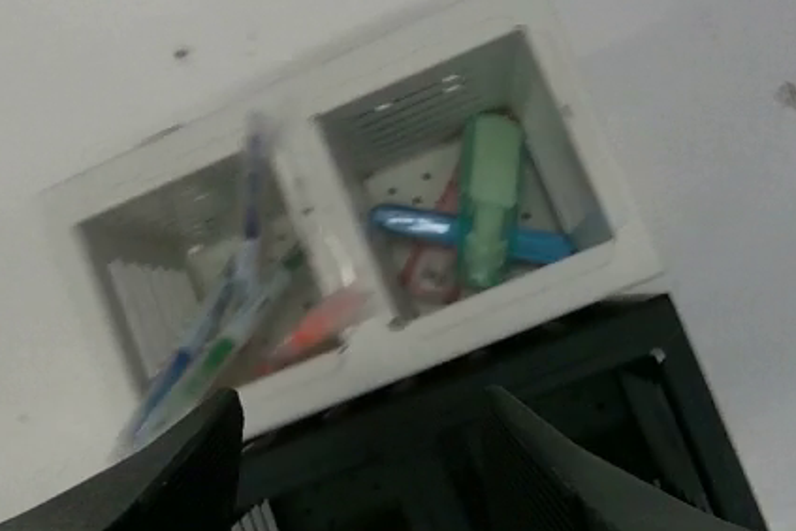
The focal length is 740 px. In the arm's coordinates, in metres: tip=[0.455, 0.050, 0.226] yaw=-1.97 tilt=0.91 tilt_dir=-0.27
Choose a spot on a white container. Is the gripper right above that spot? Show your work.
White container: pixel (145, 228)
Where the gripper would land: (409, 361)
Offset right in the image ≈ -0.105 m
Offset up in the image ≈ 0.047 m
Image right, in the arm's axes = (cos(yaw), sin(yaw)) = (cos(-1.97), sin(-1.97)) = (-0.389, -0.921)
Image up, in the arm's axes = (-sin(yaw), cos(yaw)) = (0.921, -0.389)
Move = offset right × image right + offset up × image up = -0.105 × (-0.389, -0.921) + 0.047 × (0.921, -0.389) = (0.084, 0.078) m
Target = tip + move = (0.455, 0.050) + (0.084, 0.078) = (0.539, 0.128) m
Distance to move = √(0.084² + 0.078²) = 0.115 m
Lined up (within 0.02 m)? 0.115 ≥ 0.02, so no
